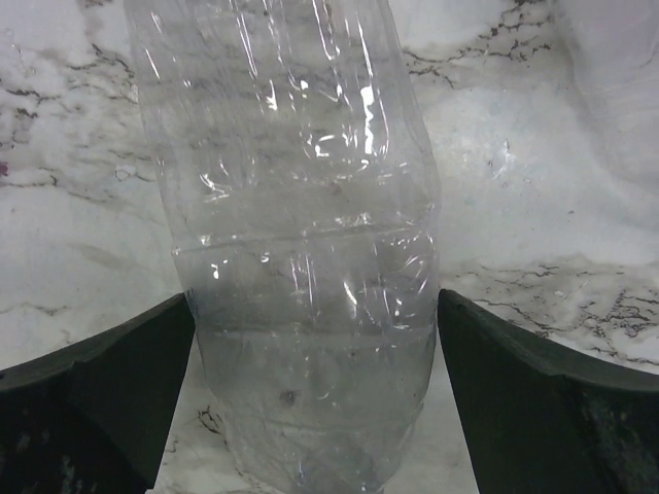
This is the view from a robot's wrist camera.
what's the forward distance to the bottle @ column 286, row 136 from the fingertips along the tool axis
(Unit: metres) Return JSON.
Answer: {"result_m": 0.04}
